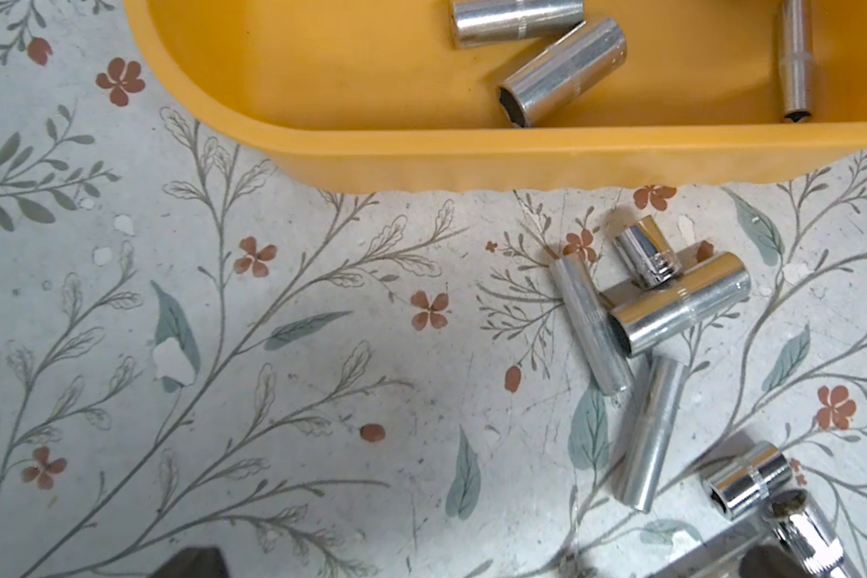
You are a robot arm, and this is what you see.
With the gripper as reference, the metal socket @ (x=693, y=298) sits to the right.
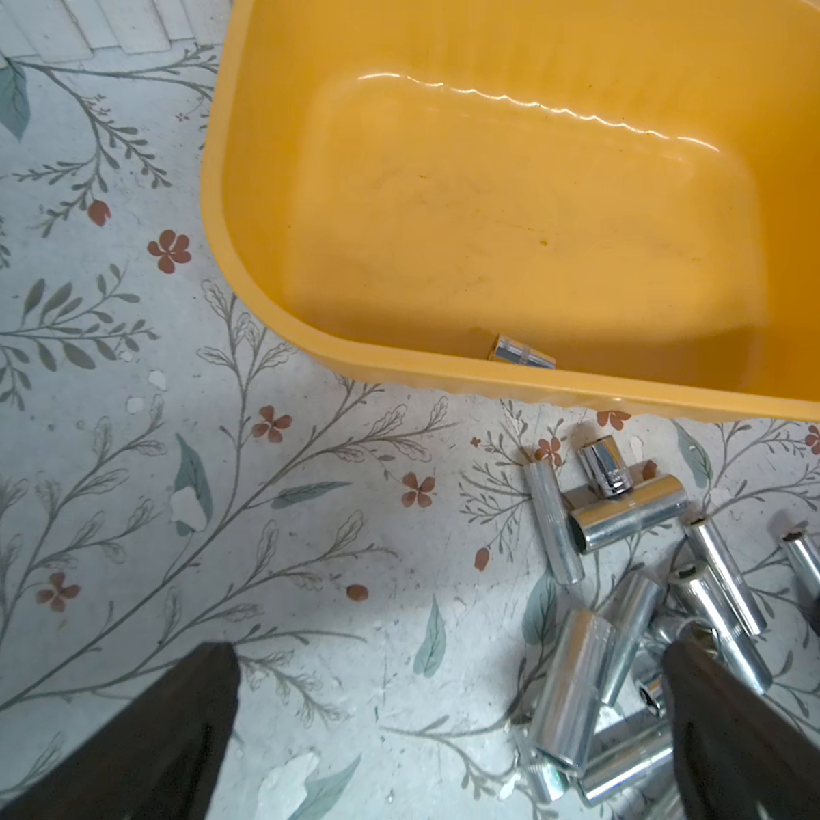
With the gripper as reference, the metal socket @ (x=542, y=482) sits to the right.
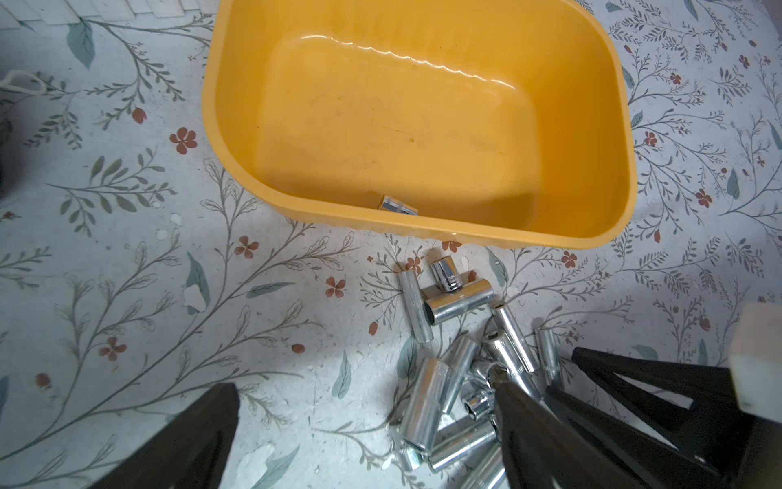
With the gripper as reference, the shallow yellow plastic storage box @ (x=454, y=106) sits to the right.
